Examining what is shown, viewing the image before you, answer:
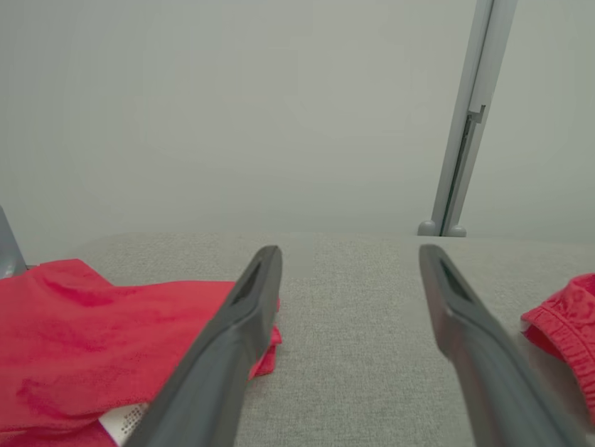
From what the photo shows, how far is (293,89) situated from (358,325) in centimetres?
51.3

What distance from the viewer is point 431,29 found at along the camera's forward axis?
1.958ft

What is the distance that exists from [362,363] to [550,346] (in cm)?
15.5

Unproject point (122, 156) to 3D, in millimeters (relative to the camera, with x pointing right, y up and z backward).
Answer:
(-347, 133, -768)

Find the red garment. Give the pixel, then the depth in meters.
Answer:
[46,344], 0.229 meters

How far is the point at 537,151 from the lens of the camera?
0.653 meters

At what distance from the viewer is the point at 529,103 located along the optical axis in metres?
0.614

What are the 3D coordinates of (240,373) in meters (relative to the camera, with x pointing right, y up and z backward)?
(-0.012, -0.031, -0.075)

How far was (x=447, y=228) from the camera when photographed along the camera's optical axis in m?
0.767

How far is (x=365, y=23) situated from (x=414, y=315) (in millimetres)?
536

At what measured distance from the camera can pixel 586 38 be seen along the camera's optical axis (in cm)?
55.0

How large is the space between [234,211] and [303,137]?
229 millimetres

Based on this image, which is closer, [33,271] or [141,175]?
[33,271]

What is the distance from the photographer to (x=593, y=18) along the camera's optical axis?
1.751 ft

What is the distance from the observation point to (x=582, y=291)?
20.8 cm

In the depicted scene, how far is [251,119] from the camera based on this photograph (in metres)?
0.706

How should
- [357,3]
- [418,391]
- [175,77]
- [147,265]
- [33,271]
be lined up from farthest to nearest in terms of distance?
[175,77], [357,3], [147,265], [33,271], [418,391]

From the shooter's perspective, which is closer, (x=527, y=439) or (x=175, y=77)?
(x=527, y=439)
